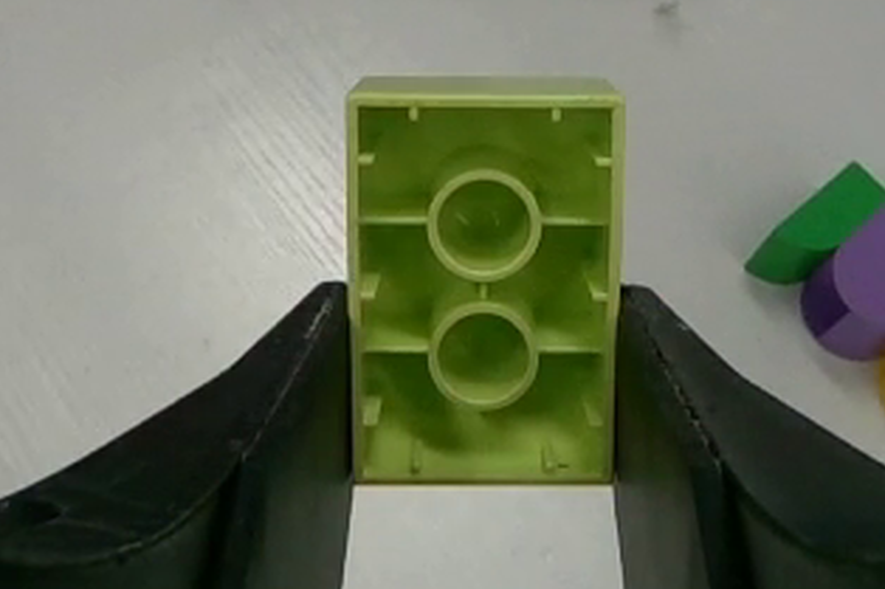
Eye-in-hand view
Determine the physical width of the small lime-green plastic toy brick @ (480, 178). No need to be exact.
0.03 m
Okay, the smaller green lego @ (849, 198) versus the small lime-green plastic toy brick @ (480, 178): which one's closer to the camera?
the small lime-green plastic toy brick
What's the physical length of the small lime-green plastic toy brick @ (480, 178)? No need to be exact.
0.05 m
